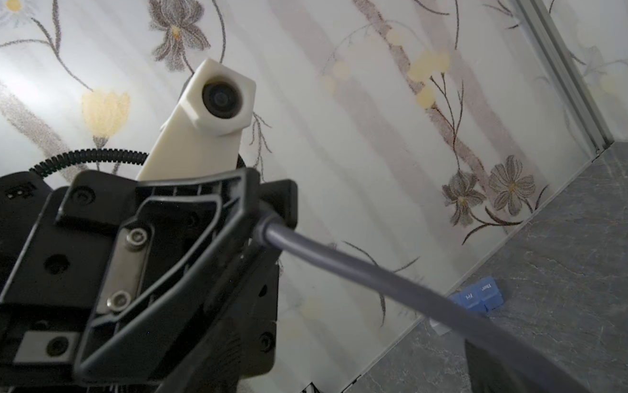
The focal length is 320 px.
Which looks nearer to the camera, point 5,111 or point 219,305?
point 219,305

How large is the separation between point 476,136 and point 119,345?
63.9cm

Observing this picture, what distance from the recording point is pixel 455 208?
0.623 metres

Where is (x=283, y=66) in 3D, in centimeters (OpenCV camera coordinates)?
(-5.2, -21.3, 54.6)

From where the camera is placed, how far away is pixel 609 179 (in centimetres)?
50.1

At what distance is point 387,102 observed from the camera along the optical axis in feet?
1.882

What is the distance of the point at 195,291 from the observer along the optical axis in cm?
10.1

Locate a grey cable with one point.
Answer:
(378,277)

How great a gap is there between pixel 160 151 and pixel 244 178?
93 millimetres

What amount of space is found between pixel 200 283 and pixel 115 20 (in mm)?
577

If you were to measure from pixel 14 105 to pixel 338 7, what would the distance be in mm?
530

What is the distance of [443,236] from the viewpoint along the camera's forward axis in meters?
0.631

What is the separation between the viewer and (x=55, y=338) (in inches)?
4.88

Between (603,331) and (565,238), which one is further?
(565,238)

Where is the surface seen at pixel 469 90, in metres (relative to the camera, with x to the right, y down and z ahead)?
(0.305, -0.192, 0.583)

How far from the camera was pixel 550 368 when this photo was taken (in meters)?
0.063

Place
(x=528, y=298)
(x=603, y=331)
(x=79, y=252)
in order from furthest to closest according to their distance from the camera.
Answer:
1. (x=528, y=298)
2. (x=603, y=331)
3. (x=79, y=252)

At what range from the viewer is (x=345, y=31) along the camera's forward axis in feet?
1.784
